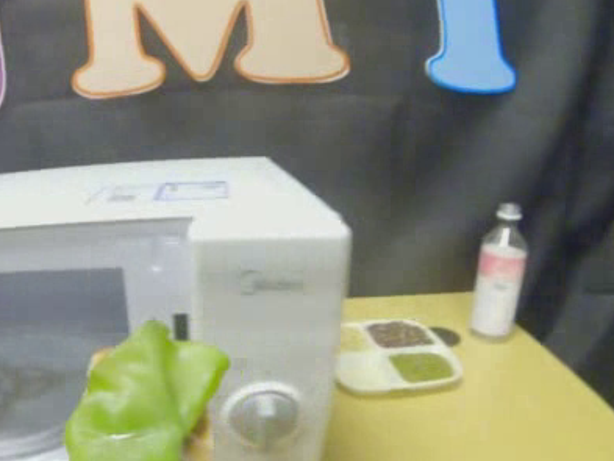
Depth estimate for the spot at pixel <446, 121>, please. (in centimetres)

The depth is 72.3cm.

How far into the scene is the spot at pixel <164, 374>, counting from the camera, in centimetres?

11.6cm or so.

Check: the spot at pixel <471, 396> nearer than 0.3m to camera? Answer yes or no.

No

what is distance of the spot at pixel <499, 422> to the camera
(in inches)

Around 19.0in.

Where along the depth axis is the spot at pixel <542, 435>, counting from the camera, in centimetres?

It's 46.3cm away.

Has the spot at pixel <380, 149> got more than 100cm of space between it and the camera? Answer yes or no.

No

